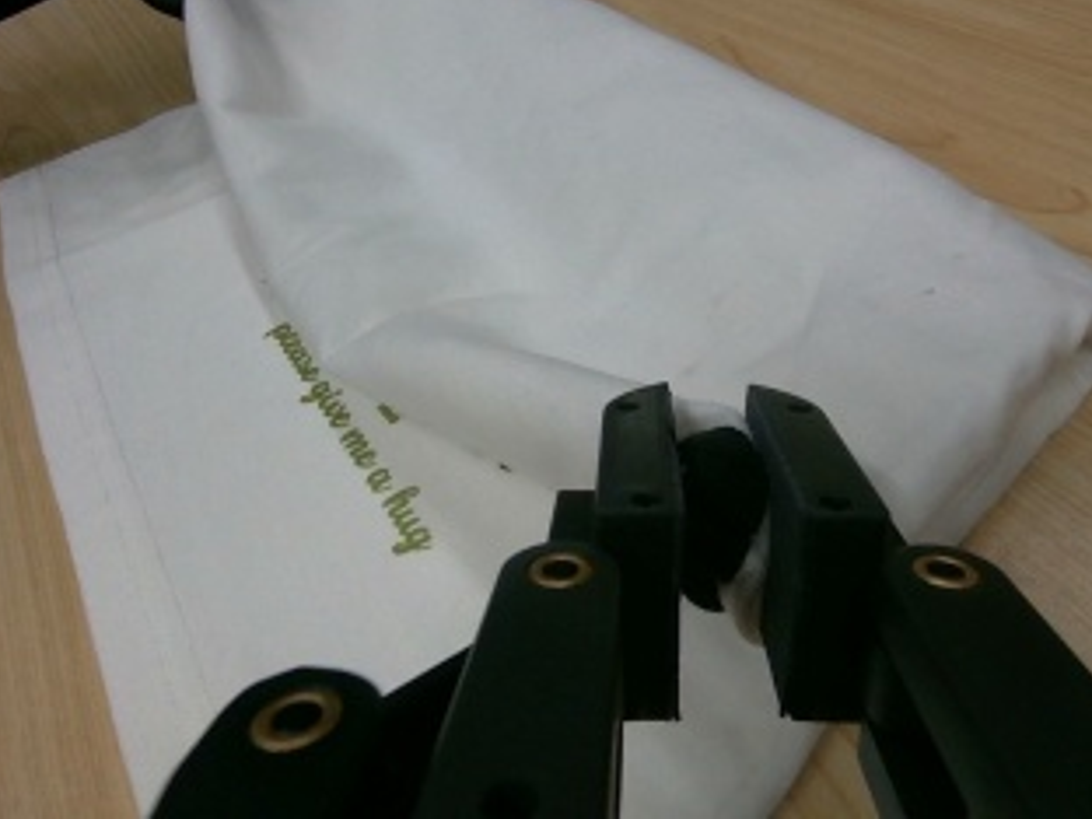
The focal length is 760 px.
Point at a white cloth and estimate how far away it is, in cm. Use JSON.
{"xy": [495, 215], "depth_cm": 21.2}
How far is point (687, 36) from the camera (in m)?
0.274
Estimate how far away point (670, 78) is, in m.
0.214
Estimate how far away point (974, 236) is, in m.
0.163
